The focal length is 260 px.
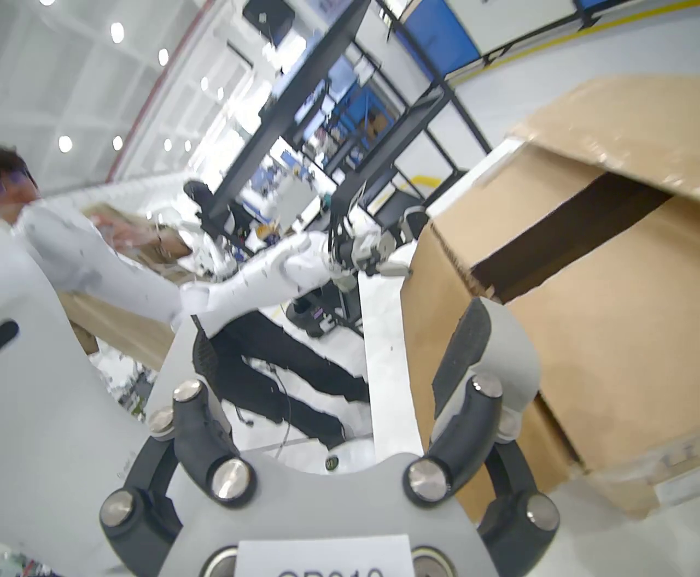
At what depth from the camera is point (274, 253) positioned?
534 mm

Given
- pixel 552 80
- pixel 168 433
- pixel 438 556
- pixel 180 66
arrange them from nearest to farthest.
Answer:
pixel 438 556, pixel 168 433, pixel 552 80, pixel 180 66

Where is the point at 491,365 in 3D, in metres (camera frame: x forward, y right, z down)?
(0.076, 0.045, 0.023)

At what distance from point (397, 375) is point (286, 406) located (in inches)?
35.42

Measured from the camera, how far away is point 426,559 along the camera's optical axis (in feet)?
0.150

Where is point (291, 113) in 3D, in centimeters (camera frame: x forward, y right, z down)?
(83.1, -14.6, -56.5)

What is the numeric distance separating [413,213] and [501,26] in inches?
131.94

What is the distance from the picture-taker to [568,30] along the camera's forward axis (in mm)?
1794

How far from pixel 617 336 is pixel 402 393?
0.331 metres

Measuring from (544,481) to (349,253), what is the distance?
36.6 cm

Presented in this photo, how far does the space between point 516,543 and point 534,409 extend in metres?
0.108

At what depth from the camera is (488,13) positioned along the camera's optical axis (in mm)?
2220

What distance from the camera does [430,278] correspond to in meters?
0.300

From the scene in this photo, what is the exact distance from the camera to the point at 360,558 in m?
0.045

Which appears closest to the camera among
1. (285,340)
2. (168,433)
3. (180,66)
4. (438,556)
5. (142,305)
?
(438,556)

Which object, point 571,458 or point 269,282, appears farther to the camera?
point 269,282

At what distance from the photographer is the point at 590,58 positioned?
144.1 centimetres

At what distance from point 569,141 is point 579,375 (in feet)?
0.621

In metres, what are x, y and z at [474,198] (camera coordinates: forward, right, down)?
(0.287, 0.154, -0.101)

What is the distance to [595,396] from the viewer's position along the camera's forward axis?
0.123m

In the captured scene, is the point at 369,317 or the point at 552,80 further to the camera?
the point at 552,80

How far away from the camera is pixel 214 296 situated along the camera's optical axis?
56.8 cm

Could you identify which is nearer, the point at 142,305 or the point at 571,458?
the point at 571,458
